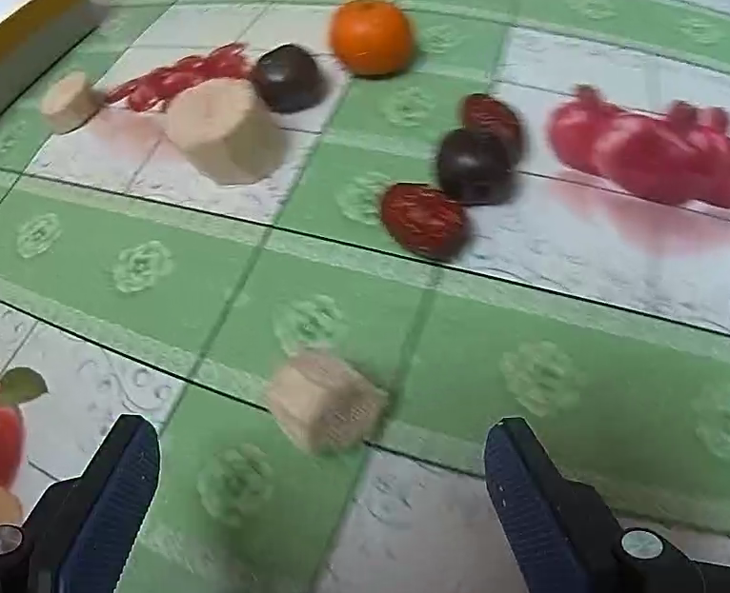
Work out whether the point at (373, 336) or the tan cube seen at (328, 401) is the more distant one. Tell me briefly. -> the point at (373, 336)
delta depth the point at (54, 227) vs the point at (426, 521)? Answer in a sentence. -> The gap is 72 mm.
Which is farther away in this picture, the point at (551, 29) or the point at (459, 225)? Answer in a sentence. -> The point at (551, 29) is further away.
